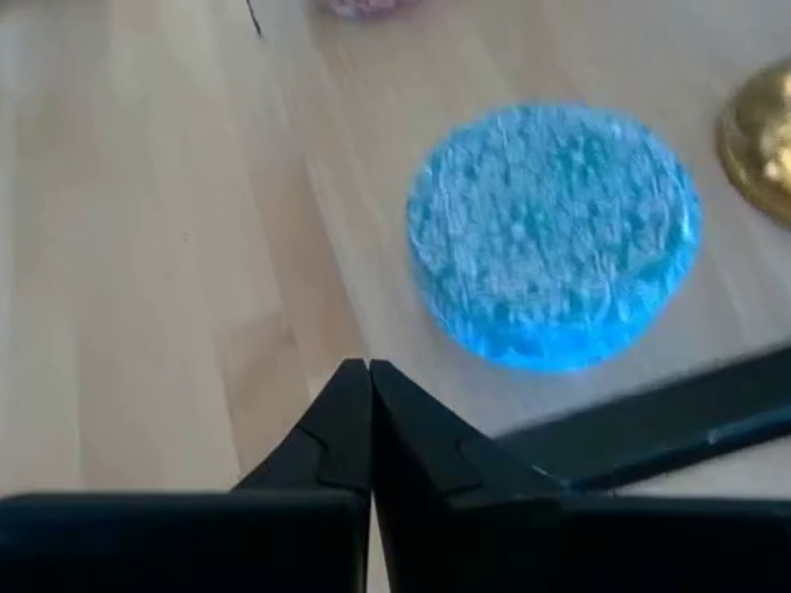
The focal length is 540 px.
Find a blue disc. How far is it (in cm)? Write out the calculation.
Pixel: (556, 203)
Edge pixels: (409, 238), (699, 238)
Size in pixels = 699 - 409 = 290 px
Physical size: about 6.0 cm
Depth = focal length * physical size / size in pixels = 540 * 6.0 / 290 = 11.2 cm
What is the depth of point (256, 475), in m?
0.063
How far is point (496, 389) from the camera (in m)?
0.142
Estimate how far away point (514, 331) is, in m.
0.113
